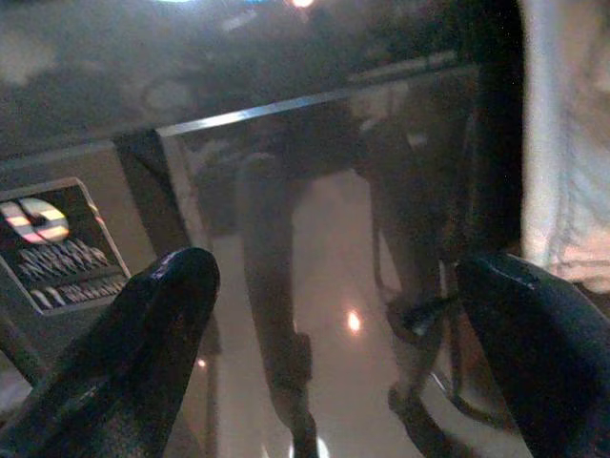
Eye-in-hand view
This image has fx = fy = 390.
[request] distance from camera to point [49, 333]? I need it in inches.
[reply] approx. 7.3 in
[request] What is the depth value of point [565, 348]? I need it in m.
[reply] approx. 0.061 m
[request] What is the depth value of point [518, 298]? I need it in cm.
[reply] approx. 7.4 cm
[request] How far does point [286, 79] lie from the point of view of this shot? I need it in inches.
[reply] approx. 6.1 in
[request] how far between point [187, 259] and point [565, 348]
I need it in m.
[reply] approx. 0.075 m
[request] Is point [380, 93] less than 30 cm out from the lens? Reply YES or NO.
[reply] YES
